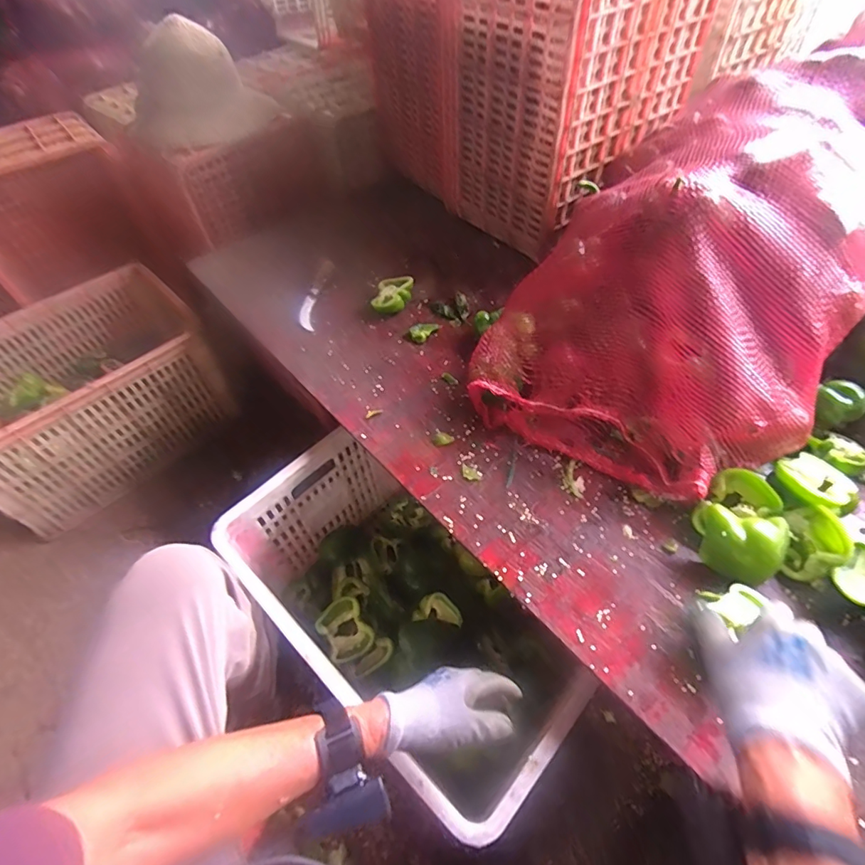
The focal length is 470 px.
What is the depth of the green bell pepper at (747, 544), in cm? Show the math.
Endpoints: (693, 522), (790, 542)
Real size ~ 10.6 cm
Apparent size = sqrt((790 - 693)**2 + (542 - 522)**2) = 99 px
Depth = focal length * real size / apparent size = 470 * 10.6 / 99 = 50.3 cm
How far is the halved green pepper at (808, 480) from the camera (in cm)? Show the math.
Endpoints: (771, 470), (859, 497)
Real size ~ 10.6 cm
Apparent size = sqrt((859 - 771)**2 + (497 - 470)**2) = 92 px
Depth = focal length * real size / apparent size = 470 * 10.6 / 92 = 54.2 cm
